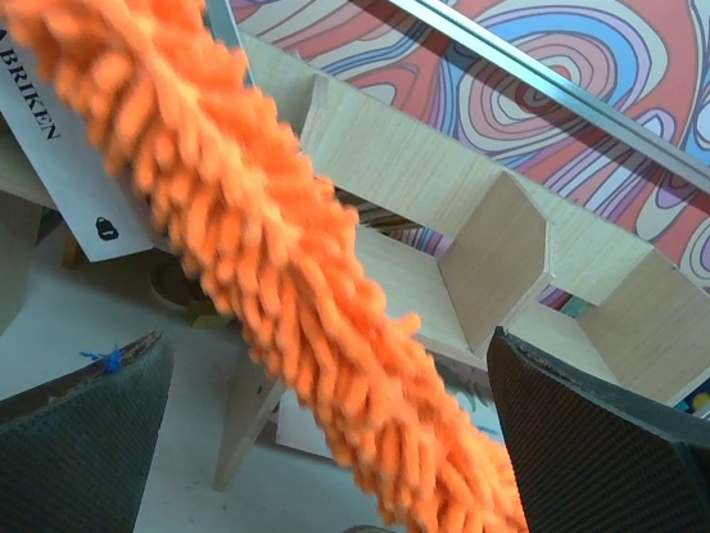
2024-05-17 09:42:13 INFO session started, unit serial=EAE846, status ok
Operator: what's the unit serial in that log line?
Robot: it's EAE846
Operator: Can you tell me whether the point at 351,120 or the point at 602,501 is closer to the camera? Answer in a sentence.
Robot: The point at 602,501 is closer.
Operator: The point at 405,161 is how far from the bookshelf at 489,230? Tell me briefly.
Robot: Approximately 0.096 m.
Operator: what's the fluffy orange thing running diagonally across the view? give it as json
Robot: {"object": "duster"}
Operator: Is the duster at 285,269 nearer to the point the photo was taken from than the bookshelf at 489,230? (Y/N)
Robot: Y
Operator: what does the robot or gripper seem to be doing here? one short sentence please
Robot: it looks like it's dusting or cleaning around a wooden shelf.
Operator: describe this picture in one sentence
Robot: a fluffy orange duster stretches across the view between two dark gripper fingers, with a light wooden shelf unit and a colorful swirly patterned surface behind it.
